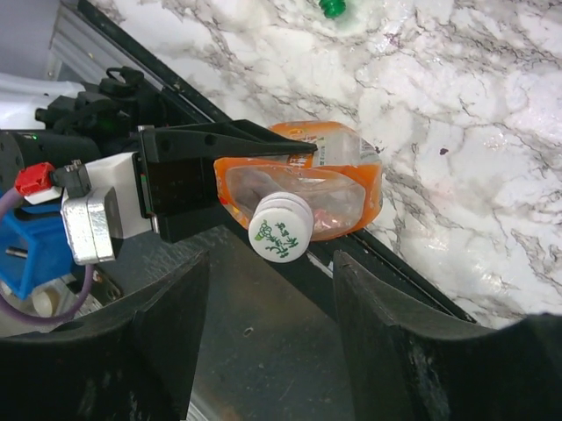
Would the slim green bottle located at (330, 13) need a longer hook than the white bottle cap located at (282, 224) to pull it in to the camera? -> Yes.
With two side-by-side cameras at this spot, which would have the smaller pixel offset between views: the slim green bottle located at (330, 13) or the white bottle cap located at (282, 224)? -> The slim green bottle.
